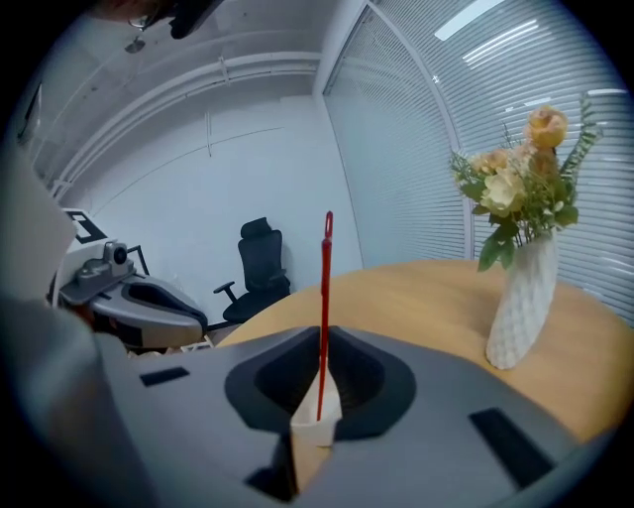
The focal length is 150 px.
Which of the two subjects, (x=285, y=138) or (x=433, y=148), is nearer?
(x=433, y=148)

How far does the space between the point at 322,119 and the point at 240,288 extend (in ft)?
7.100

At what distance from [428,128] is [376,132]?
0.409 metres

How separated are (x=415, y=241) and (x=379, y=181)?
1.644ft

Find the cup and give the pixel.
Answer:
(318, 405)

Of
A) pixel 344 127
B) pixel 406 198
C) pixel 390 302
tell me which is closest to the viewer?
pixel 390 302

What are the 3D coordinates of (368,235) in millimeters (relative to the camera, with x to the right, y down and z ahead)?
(469, -147, 1388)

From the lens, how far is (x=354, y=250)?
1.711 metres

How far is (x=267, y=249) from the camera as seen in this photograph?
145.3 cm

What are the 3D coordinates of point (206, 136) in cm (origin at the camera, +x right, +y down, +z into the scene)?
(-129.0, -131.4, 121.6)

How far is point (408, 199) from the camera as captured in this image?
809mm

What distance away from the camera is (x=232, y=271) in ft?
5.116

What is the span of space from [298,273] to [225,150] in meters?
1.641

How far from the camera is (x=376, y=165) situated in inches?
37.81

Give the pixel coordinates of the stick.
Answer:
(324, 297)

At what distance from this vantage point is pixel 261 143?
138.4 centimetres

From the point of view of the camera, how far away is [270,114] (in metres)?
1.336

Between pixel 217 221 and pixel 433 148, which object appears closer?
pixel 433 148

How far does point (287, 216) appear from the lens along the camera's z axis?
5.195 ft
